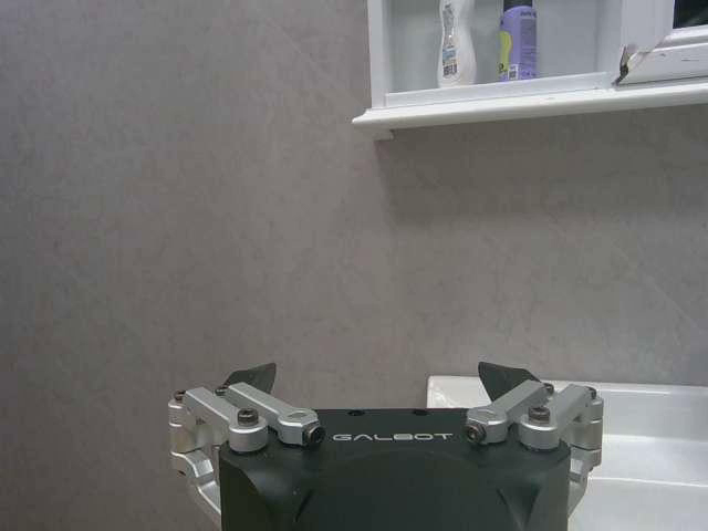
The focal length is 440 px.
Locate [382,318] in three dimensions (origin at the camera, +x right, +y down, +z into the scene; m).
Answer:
(0.042, 0.076, 0.692)

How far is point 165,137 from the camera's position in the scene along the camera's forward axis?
73.0cm

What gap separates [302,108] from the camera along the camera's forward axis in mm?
669

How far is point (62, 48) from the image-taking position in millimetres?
747

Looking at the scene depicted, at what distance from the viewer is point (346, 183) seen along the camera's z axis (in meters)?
0.670

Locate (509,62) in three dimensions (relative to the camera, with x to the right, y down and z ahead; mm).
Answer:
(191, -258, 535)

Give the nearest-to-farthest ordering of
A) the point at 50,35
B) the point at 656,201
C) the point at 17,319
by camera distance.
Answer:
the point at 656,201 → the point at 50,35 → the point at 17,319

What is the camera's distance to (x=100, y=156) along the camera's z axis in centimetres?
76.4

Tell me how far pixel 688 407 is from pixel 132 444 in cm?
94.7

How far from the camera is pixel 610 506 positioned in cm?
52.1

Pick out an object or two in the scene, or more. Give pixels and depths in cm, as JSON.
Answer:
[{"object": "white bottle", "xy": [451, 43], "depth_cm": 52.2}, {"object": "white cabinet", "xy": [498, 102], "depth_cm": 49.1}]

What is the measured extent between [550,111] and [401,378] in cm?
44.0

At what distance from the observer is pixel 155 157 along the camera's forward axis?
73.9 cm

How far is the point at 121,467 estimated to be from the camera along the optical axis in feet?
2.846

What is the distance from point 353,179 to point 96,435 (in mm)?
731

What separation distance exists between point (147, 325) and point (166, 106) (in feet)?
1.278

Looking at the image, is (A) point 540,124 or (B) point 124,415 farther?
(B) point 124,415

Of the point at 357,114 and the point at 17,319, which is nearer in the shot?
the point at 357,114
